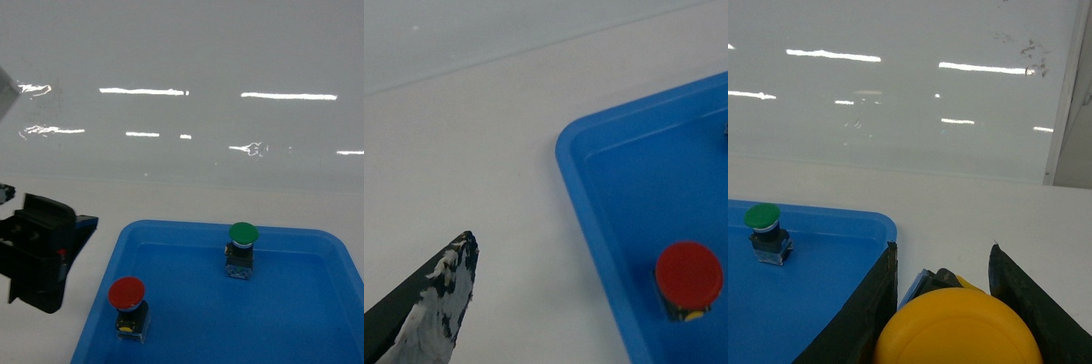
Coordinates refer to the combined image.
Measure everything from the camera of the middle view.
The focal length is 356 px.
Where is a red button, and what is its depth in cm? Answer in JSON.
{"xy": [689, 276], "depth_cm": 20.5}
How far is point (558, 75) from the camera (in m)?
0.404
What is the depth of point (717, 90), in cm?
34.5
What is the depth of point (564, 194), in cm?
32.1
